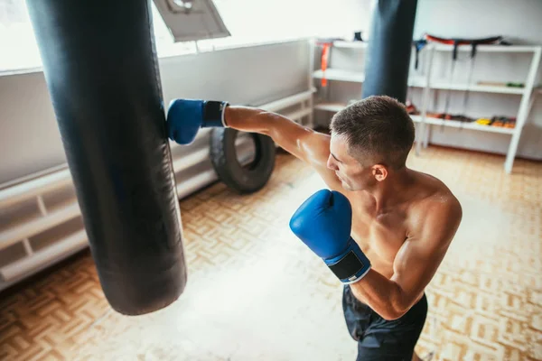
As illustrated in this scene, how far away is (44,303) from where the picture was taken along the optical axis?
2.25m

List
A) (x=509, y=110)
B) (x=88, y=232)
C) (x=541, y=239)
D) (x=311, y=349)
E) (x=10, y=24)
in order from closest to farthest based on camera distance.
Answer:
(x=88, y=232)
(x=311, y=349)
(x=10, y=24)
(x=541, y=239)
(x=509, y=110)

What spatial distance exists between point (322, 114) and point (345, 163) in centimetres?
443

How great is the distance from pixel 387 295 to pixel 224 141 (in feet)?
7.97

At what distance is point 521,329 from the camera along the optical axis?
1.98 metres

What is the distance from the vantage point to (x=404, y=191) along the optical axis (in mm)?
1228

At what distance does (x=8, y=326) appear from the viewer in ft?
6.87

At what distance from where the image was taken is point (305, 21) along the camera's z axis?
196 inches

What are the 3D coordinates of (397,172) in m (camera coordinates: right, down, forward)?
(0.42, -0.03, 1.22)

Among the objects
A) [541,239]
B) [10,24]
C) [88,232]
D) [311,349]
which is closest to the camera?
[88,232]

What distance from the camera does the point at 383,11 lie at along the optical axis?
2.73 m

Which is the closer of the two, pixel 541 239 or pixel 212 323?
pixel 212 323

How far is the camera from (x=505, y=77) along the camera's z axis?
13.2 feet

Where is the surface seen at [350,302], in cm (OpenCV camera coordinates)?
(33, 51, 153)

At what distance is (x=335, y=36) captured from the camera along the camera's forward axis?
489cm

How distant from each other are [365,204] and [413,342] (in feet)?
1.82

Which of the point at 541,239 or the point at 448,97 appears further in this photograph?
the point at 448,97

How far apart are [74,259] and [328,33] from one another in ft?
13.4

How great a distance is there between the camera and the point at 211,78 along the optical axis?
137 inches

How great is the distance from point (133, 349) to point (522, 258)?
257 cm

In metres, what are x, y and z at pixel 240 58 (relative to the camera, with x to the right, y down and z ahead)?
(-0.31, -1.25, 3.76)

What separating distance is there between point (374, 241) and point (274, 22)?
12.6 ft
